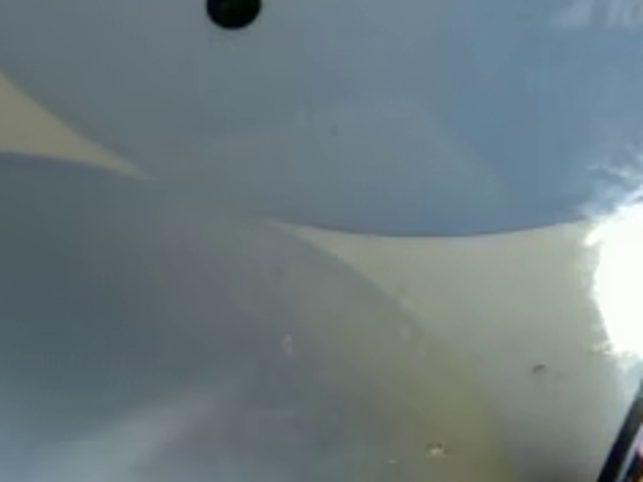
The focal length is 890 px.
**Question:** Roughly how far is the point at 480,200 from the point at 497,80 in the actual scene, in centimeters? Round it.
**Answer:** 1 centimeter.

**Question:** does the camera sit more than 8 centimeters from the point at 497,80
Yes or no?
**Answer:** No.

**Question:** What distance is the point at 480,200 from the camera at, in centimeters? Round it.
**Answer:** 7 centimeters.

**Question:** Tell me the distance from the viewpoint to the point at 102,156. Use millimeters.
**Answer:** 61 millimeters.

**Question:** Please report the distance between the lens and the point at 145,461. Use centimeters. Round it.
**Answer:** 8 centimeters.

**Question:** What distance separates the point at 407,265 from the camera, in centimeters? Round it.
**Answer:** 7 centimeters.

